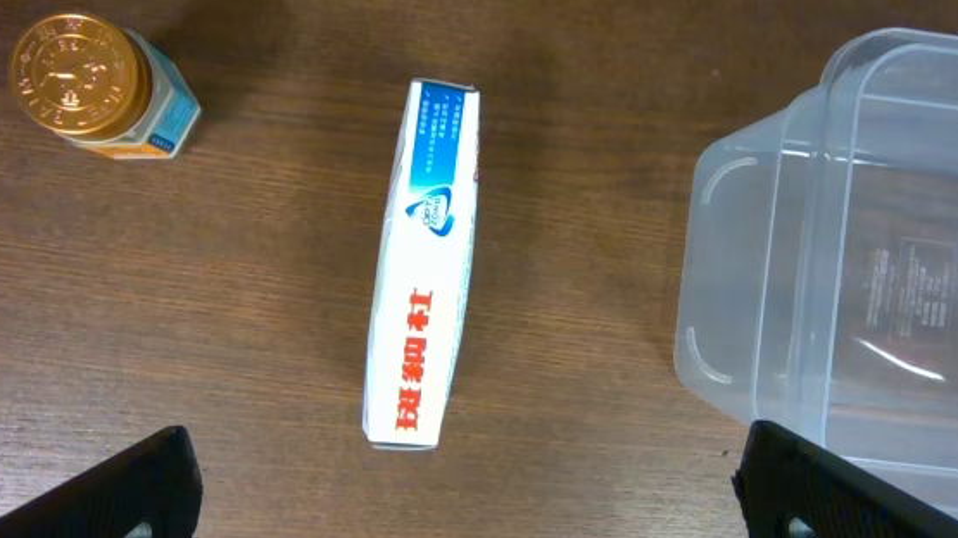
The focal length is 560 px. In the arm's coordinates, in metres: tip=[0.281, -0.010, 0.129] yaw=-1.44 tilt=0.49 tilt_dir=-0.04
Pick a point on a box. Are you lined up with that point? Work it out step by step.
Box: at (425, 261)
Where the gripper would land: (446, 365)
Offset right in the picture: about -0.008 m
Offset up in the picture: about 0.034 m
Picture right, in the arm's axes = (cos(yaw), sin(yaw)) = (cos(-1.44), sin(-1.44)) = (0.130, -0.991)
Picture up, in the arm's axes = (-sin(yaw), cos(yaw)) = (0.991, 0.130)
Move = offset right * picture right + offset up * picture up = -0.008 * (0.130, -0.991) + 0.034 * (0.991, 0.130) = (0.033, 0.012) m
Goal = tip + move = (0.281, -0.010) + (0.033, 0.012) = (0.314, 0.002) m
Length of the move = sqrt(0.033^2 + 0.012^2) = 0.035 m
Lined up (within 0.02 m)? 0.035 >= 0.02, so no
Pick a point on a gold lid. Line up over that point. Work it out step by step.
Gold lid: at (80, 71)
Where the gripper would land: (446, 365)
Offset right in the picture: about -0.116 m
Offset up in the picture: about 0.093 m
Picture right, in the arm's axes = (cos(yaw), sin(yaw)) = (cos(-1.44), sin(-1.44)) = (0.130, -0.991)
Picture up, in the arm's axes = (-sin(yaw), cos(yaw)) = (0.991, 0.130)
Move = offset right * picture right + offset up * picture up = -0.116 * (0.130, -0.991) + 0.093 * (0.991, 0.130) = (0.077, 0.127) m
Goal = tip + move = (0.281, -0.010) + (0.077, 0.127) = (0.358, 0.117) m
Length of the move = sqrt(0.077^2 + 0.127^2) = 0.149 m
Lined up before the move (within 0.02 m)? 0.149 >= 0.02, so no
